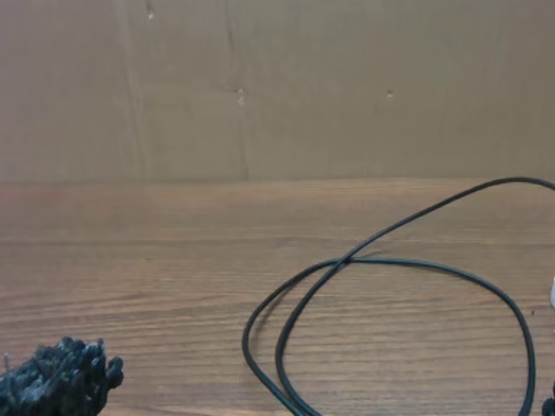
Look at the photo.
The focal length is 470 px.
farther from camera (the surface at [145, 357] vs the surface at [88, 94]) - The surface at [88, 94]
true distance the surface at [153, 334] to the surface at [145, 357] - 2.5 cm
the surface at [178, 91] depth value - 62.4 cm
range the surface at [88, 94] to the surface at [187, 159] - 15.1 cm
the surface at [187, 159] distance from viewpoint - 66.6 cm
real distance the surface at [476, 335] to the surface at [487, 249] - 12.6 cm
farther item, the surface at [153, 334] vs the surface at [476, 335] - The surface at [153, 334]
